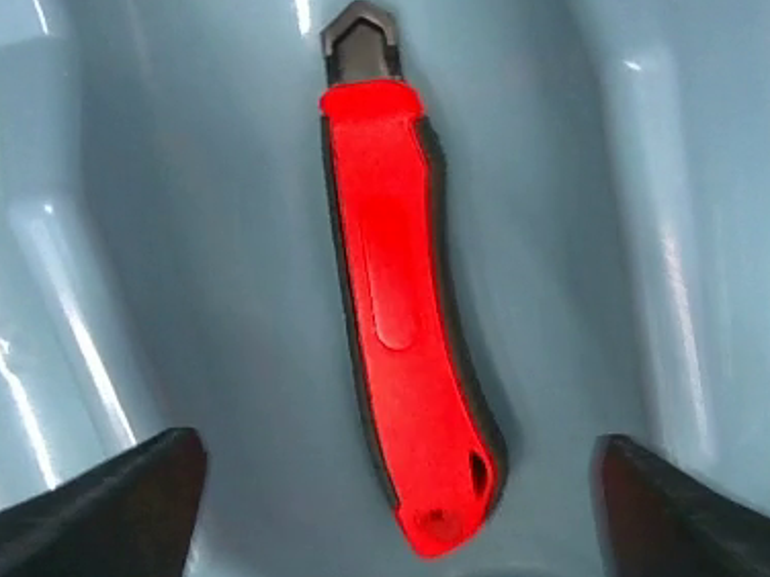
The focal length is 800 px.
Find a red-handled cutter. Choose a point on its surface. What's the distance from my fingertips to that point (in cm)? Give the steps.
Where the fingertips would meet: at (398, 449), depth ~ 14.9 cm
Red-handled cutter: at (439, 447), depth ~ 23.2 cm
Ahead = object depth - fingertip depth = 23.2 - 14.9 = 8.3 cm
Right of the fingertips ~ 0.9 cm
Down from the fingertips ~ 0.9 cm
Distance = sqrt(ahead**2 + right**2 + down**2) = sqrt(8.3**2 + 0.9**2 + 0.9**2) = 8.4 cm
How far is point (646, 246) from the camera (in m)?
0.157
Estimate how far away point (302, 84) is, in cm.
20.5
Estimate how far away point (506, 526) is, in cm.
25.6
